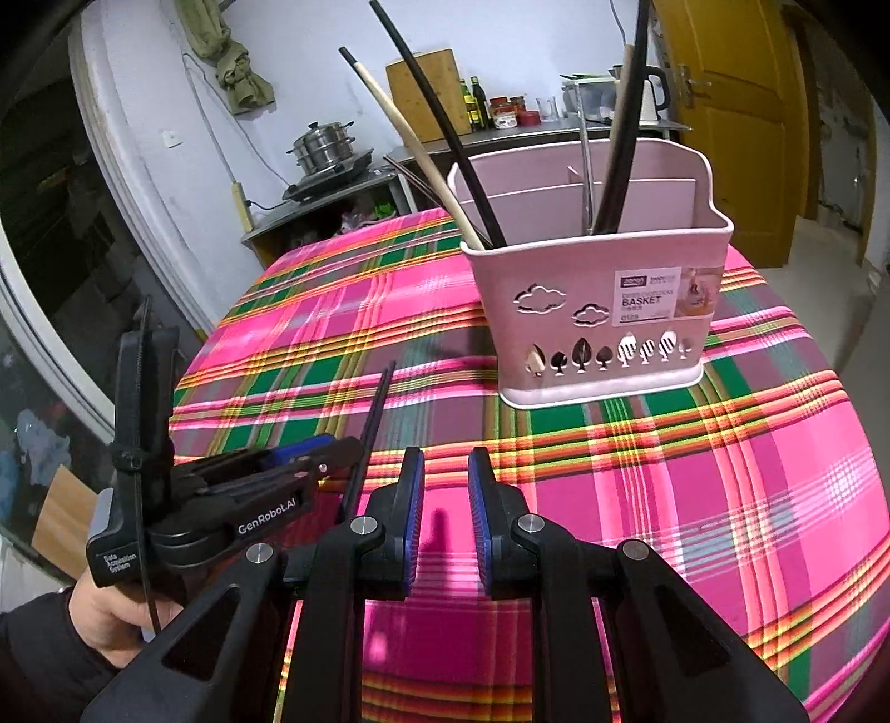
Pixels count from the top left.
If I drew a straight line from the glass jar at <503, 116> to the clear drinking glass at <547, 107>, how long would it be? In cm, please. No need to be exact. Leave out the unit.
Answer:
20
